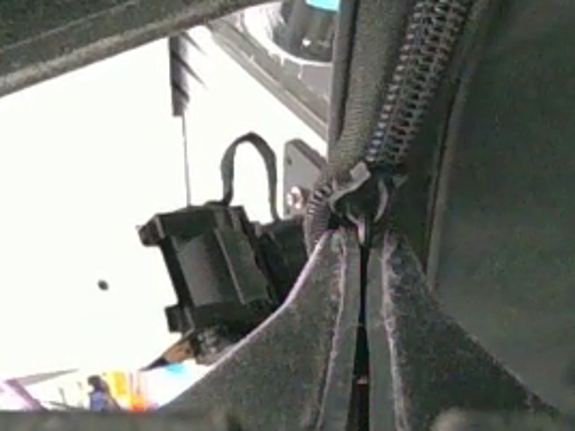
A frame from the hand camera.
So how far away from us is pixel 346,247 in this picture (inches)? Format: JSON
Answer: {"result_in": 5.3}
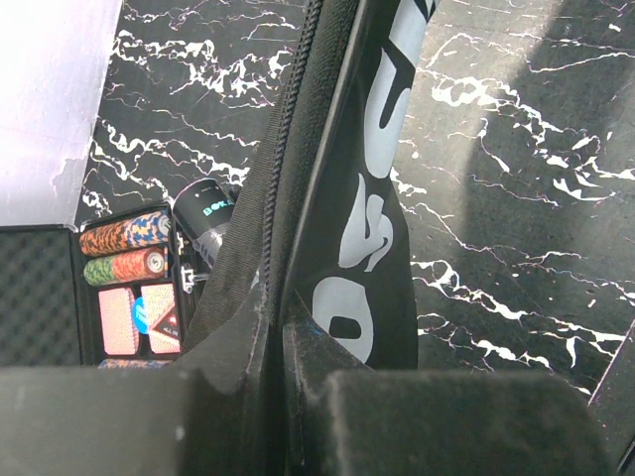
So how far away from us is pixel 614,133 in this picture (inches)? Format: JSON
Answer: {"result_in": 12.9}
